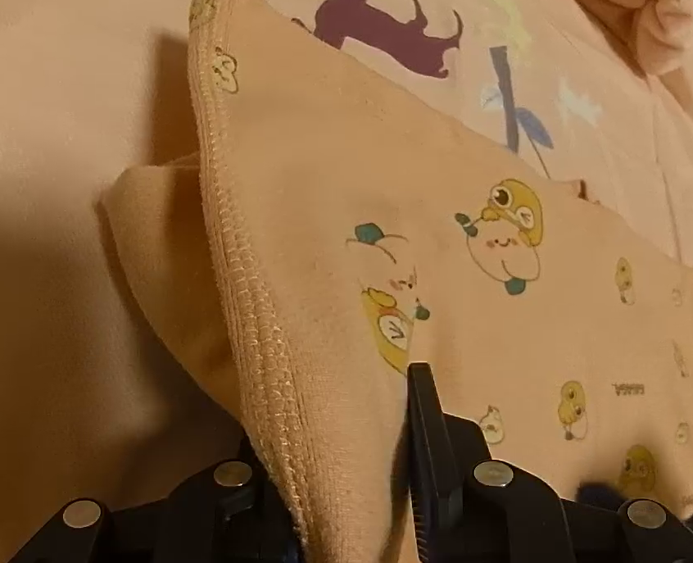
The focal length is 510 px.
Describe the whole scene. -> A black gripper with silver pins reaches in from the bottom and pinches a peach cloth with yellow and pale cartoon characters on it. Behind it is more light fabric with a purple animal print and a blue plant-like print. The lighting is warm and casts soft shadows on the left.
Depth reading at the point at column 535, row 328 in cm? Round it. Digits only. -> 18
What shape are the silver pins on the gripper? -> Round, like discs.
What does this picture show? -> A black gripper is holding the stitched edge of a peach-colored cloth printed with small cartoon characters.
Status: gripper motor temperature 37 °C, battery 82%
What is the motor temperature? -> The gripper motor temperature is 37 °C.
